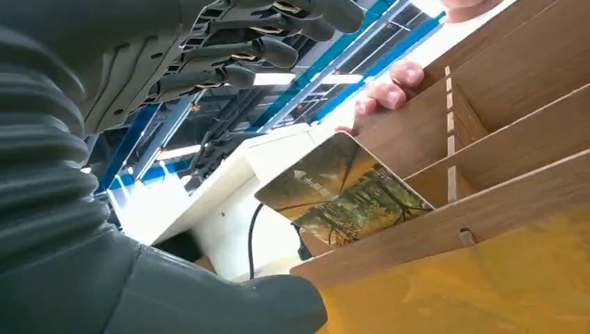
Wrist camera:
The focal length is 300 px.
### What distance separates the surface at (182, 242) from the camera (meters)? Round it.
Roughly 1.07m.

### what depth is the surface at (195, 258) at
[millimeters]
Close to 1067mm.

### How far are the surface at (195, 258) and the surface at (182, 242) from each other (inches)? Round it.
Looks like 3in.

